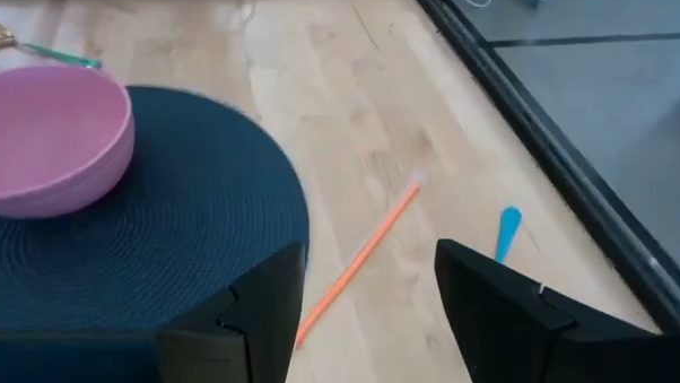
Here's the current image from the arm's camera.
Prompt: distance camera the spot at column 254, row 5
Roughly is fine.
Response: 0.57 metres.

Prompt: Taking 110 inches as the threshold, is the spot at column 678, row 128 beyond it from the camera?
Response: Nope

